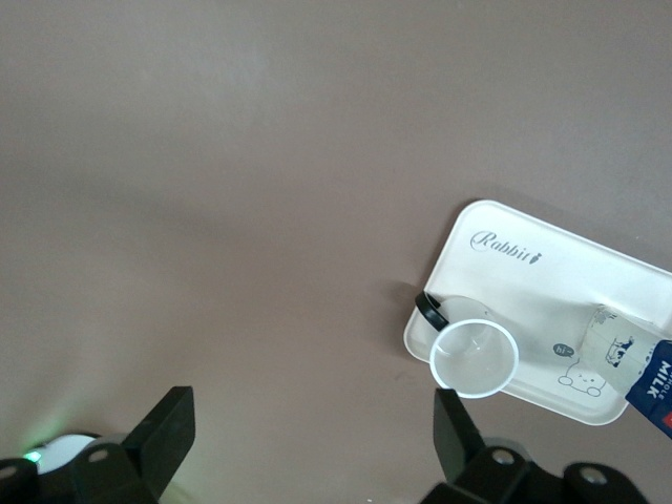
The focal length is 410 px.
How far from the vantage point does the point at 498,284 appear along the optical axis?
0.510 meters

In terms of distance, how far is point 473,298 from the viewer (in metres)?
0.518

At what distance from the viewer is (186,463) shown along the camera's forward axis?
613 millimetres

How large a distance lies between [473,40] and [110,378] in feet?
2.138

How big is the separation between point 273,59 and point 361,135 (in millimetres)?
134

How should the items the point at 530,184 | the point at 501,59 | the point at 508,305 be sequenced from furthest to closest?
the point at 508,305 → the point at 530,184 → the point at 501,59

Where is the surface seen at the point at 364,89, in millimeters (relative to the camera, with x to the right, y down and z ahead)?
(29, -193, 469)

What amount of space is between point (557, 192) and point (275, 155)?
0.339 m

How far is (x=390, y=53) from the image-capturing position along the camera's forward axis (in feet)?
1.503

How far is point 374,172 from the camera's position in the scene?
1.610 ft

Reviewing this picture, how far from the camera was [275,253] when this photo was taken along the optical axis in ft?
1.719

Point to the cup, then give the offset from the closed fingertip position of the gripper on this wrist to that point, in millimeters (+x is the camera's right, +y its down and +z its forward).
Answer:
(475,360), offset (187, 74, 365)

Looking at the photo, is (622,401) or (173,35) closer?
(173,35)

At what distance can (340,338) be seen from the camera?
546 millimetres

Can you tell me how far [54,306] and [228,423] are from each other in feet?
0.973

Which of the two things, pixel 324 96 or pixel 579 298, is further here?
pixel 579 298

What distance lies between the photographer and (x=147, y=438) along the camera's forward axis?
11.7 centimetres

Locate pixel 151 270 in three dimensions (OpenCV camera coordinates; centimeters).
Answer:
(-25.1, 1.9, 54.2)
